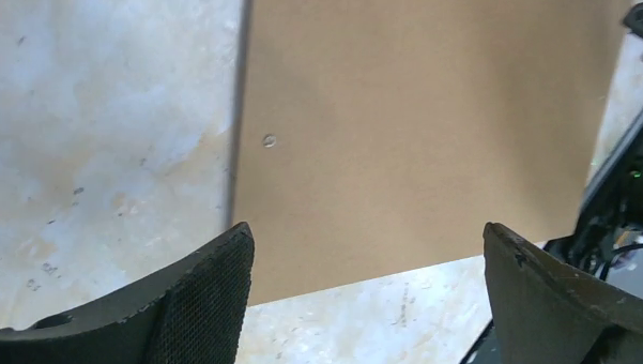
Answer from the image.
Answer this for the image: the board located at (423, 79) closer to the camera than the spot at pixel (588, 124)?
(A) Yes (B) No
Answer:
A
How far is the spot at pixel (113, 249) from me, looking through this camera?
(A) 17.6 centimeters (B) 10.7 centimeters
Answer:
A
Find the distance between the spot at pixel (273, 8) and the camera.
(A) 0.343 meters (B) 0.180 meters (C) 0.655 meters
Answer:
B
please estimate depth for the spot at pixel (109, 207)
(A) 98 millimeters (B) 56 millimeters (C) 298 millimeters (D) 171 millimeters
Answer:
D
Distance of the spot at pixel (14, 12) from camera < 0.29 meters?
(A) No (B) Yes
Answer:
B
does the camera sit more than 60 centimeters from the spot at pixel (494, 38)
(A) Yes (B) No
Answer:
B
